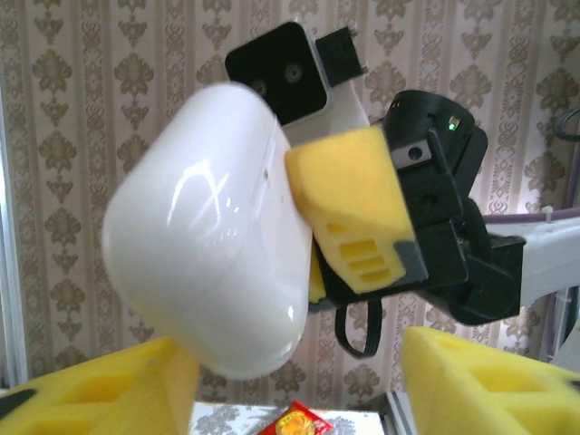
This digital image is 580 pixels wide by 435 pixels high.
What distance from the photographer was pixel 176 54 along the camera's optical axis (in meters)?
0.585

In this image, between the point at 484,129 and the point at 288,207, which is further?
the point at 484,129

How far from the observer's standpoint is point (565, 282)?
278mm

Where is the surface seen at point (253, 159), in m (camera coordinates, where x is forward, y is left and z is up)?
(0.067, 0.008, 0.011)

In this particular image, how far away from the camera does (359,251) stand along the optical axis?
9.8cm

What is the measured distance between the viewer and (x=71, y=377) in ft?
0.231

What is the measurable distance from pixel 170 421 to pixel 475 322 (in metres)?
0.222

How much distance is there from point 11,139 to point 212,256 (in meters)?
0.760

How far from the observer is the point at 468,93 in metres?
0.579

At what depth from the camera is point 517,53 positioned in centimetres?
56.6

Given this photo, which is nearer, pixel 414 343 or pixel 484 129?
pixel 414 343

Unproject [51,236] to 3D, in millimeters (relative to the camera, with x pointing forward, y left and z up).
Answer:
(645, 447, -33)

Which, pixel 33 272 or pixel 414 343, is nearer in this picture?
pixel 414 343

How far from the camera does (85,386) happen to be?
0.228 ft

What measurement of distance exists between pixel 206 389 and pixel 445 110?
26.25 inches

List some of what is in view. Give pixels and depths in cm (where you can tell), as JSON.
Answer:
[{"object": "red packet", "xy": [299, 423]}, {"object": "case", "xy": [208, 263], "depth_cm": 5.2}]

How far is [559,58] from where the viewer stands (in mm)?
565

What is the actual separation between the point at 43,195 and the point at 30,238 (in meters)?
0.089
